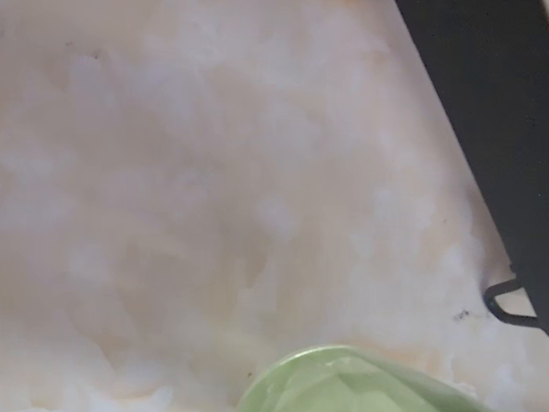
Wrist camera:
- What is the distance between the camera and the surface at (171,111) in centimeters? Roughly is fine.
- 20 centimeters
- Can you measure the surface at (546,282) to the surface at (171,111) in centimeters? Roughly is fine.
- 14 centimeters
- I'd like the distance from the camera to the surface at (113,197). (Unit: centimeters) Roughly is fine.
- 19 centimeters
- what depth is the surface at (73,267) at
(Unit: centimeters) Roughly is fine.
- 18 centimeters
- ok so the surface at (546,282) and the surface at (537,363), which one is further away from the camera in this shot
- The surface at (537,363)
